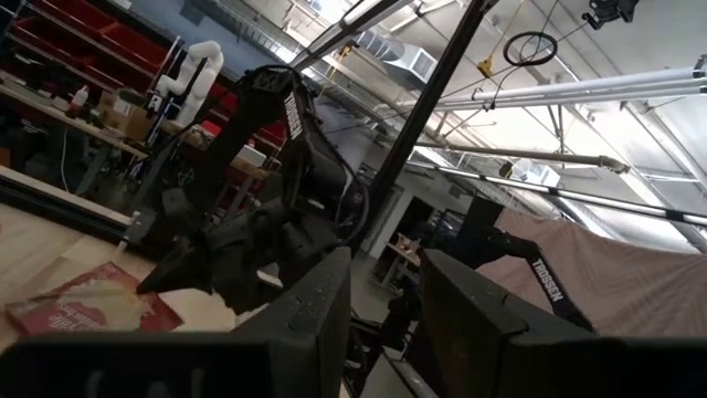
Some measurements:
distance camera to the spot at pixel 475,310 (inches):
3
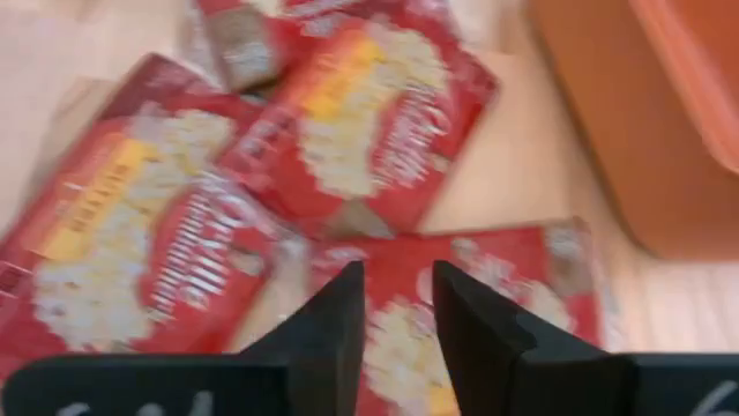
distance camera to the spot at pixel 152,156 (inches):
7
